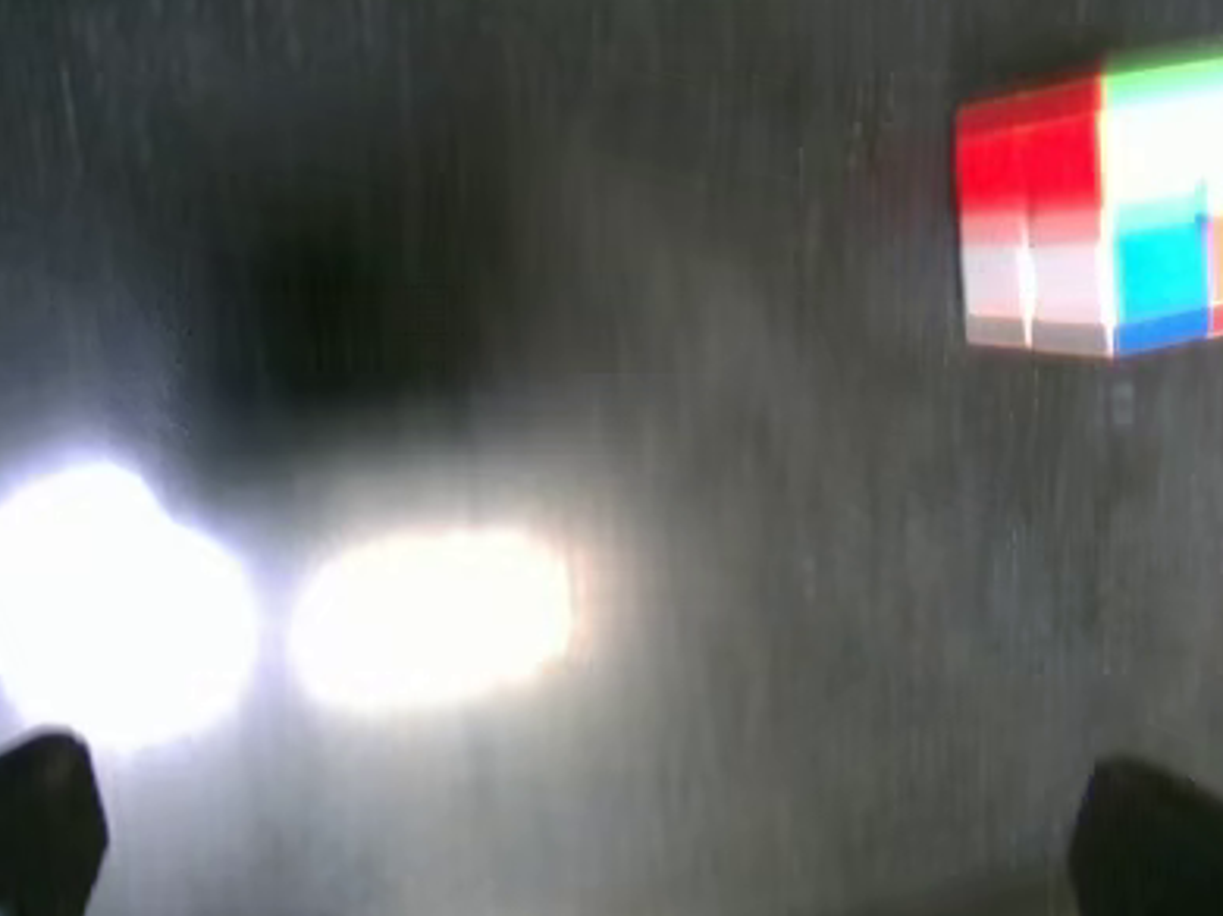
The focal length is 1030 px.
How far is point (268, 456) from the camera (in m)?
0.21
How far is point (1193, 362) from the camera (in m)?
0.27
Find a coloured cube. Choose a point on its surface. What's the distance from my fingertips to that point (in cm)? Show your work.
Where the fingertips would meet: pixel (590, 762), depth ≈ 9.9 cm
Coloured cube: pixel (1133, 164), depth ≈ 21.2 cm
Forward = object depth - fingertip depth = 21.2 - 9.9 = 11.3 cm
Right of the fingertips ≈ 11.3 cm
Down from the fingertips ≈ -8.9 cm
Distance = √(forward² + right² + down²) = √(11.3² + 11.3² + (-8.9)²) = 18.3 cm
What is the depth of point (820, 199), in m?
0.24
